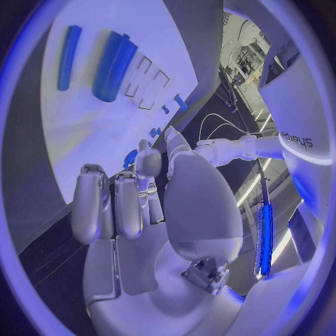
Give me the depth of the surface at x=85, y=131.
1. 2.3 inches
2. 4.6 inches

2

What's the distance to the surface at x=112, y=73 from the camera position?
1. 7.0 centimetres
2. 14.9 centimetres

1

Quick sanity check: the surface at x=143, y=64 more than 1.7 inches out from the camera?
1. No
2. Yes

2

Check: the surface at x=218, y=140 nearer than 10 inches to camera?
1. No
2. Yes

1

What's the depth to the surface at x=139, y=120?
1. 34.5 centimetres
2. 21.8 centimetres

2

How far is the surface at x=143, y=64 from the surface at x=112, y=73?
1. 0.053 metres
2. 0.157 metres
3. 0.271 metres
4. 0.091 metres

1

